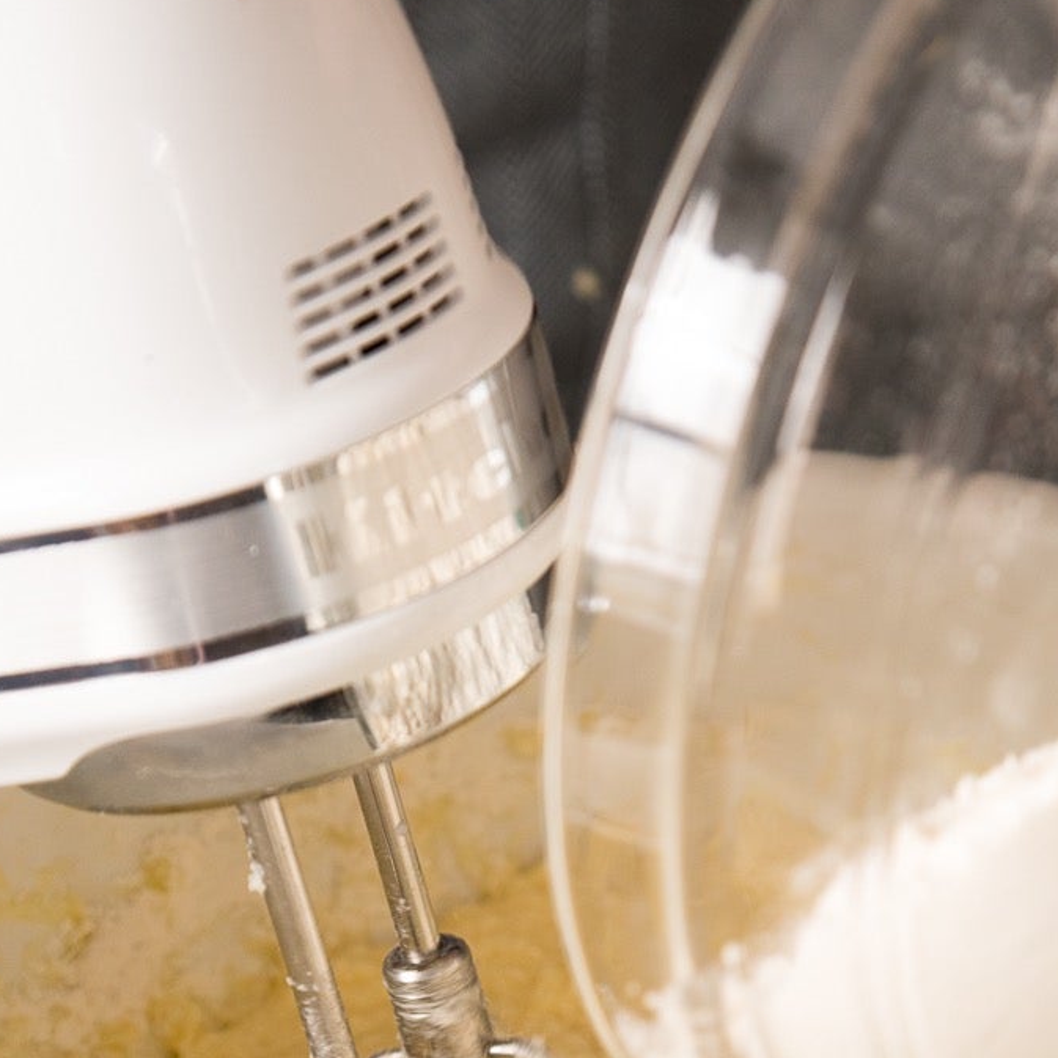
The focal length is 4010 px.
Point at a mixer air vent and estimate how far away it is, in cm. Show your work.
Location: (370, 288)
Opposite edges: (299, 351), (440, 228)
Size in pixels = sqrt((440 - 299)**2 + (351 - 228)**2) = 187 px
Real size ~ 3.0 cm
Depth = focal length * real size / size in pixels = 4010 * 3.0 / 187 = 64.3 cm
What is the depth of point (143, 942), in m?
0.90
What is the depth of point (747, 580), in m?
0.60
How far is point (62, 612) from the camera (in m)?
0.65
